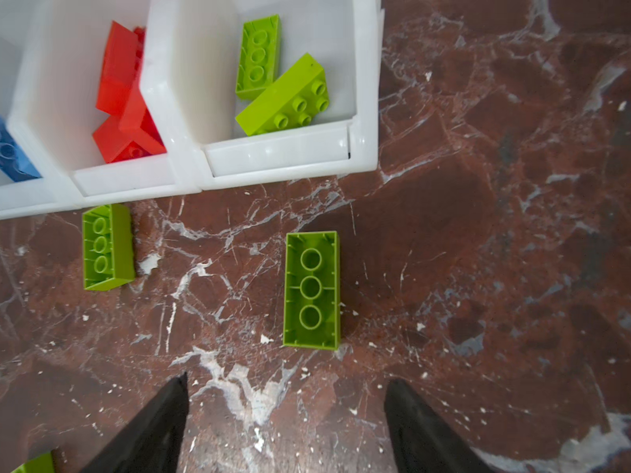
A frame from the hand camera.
- Horizontal position check: is the green brick near (312,255) right or left of the green lego near (107,233) in the image?
- right
- camera frame: the location of the green lego near (107,233) relative to the red lego near (123,46), as left/right, up/down, forward/back distances? Use cm. No need to be exact.
- left by 2 centimeters, then down by 14 centimeters, then forward by 1 centimeter
- On the screen, to get to the red lego near (123,46), which vertical direction does the green brick near (312,255) need to take?
- up
